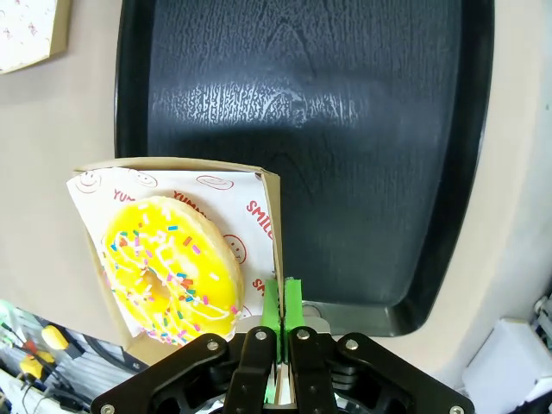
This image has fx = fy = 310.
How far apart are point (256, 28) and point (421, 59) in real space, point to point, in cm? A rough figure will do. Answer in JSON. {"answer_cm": 13}
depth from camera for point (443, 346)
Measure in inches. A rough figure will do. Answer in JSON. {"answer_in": 12}
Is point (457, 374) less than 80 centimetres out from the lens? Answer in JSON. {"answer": false}
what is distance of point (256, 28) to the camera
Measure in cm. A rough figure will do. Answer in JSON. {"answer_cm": 21}
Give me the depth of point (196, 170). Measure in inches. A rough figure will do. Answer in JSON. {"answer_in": 6}
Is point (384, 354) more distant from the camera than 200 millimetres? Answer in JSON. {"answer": false}
